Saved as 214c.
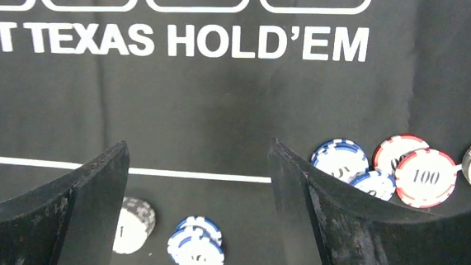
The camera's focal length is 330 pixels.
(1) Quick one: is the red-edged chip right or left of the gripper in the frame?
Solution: right
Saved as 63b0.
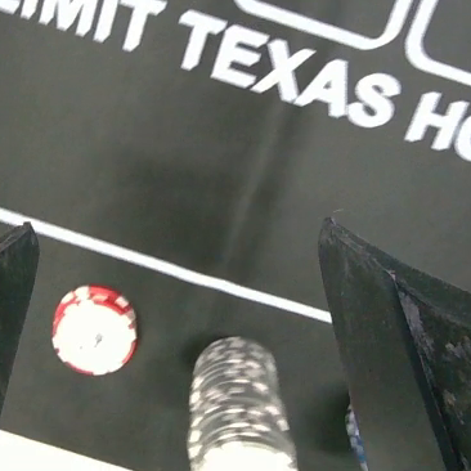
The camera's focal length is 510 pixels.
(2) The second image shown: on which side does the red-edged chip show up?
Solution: left
